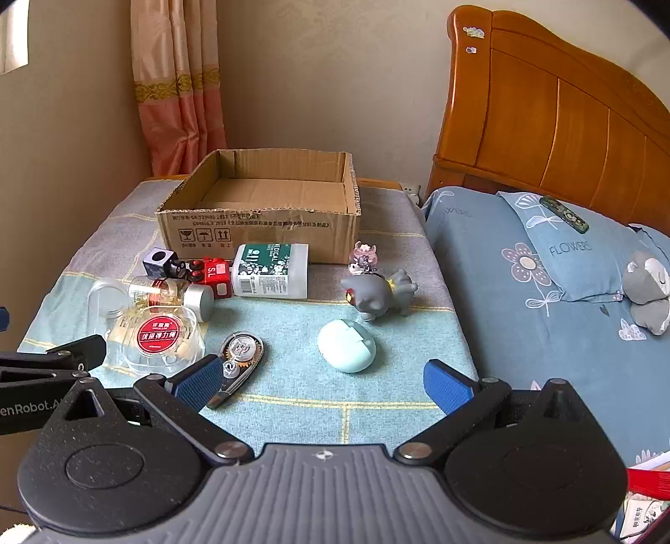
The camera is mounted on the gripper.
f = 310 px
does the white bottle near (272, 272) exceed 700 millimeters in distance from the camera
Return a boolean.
False
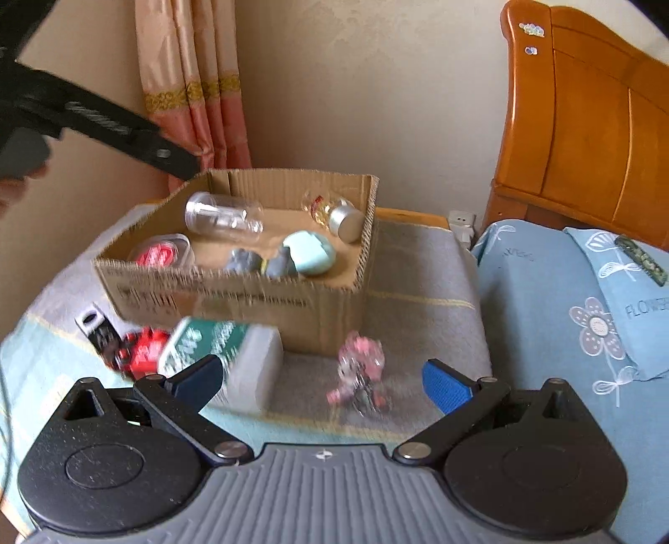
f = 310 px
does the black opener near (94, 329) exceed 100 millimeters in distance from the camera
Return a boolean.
True
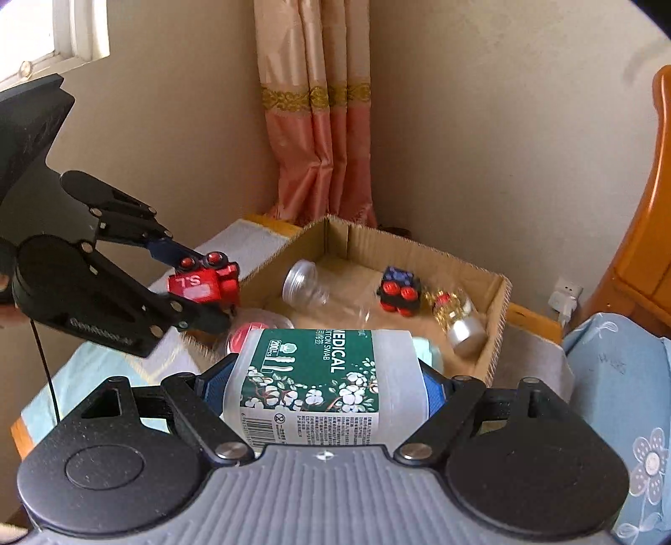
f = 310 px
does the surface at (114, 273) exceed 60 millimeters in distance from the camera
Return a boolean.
True
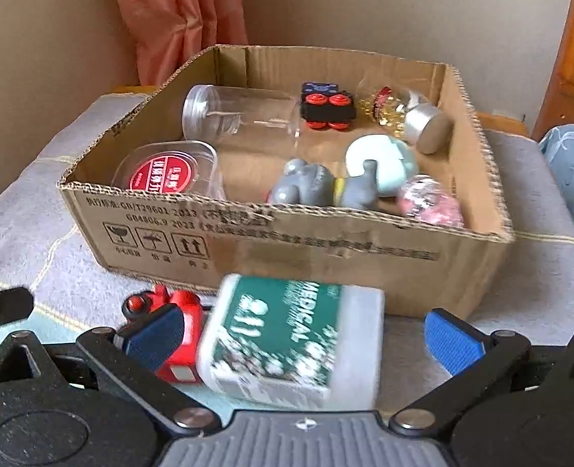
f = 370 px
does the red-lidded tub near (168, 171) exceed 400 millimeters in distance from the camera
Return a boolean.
False
